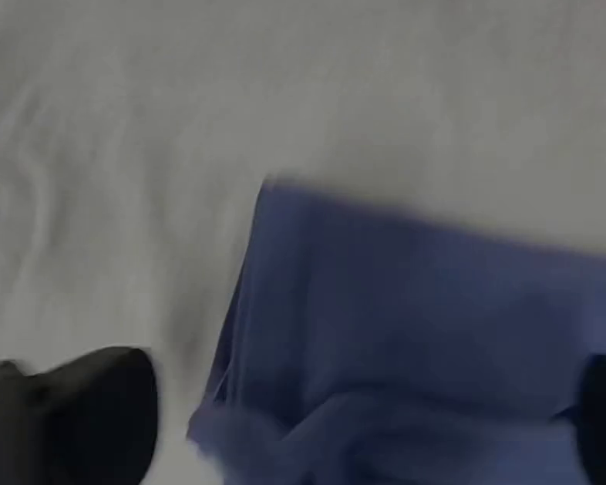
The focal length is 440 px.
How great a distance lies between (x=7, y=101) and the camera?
21.2 cm

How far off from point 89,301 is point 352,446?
12.1 centimetres

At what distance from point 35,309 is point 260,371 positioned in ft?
0.336

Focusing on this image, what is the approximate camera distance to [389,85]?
0.704 feet

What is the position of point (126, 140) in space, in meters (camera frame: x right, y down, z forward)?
(-0.088, -0.046, 0.203)

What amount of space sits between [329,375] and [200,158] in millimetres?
111

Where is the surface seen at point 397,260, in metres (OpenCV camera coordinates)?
(0.039, 0.008, 0.183)

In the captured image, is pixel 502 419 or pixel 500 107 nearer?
pixel 502 419

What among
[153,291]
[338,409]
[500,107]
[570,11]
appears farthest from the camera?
[570,11]

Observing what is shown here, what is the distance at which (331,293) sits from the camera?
0.179 m

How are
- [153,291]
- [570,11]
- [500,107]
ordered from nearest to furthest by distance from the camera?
[153,291] → [500,107] → [570,11]

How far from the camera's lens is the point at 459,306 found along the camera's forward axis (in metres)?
0.176

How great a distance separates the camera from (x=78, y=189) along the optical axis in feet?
0.638

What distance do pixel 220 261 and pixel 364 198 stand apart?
0.069m

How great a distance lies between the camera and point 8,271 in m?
0.180

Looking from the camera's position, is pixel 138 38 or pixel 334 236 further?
pixel 138 38

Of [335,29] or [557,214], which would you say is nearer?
[557,214]

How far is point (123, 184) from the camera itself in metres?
0.196

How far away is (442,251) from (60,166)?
0.610 ft

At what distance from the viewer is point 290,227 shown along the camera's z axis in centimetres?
18.8

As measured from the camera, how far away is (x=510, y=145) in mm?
204

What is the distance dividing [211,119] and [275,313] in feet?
0.324

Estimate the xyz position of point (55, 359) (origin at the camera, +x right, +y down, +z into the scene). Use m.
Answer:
(-0.105, 0.054, 0.169)
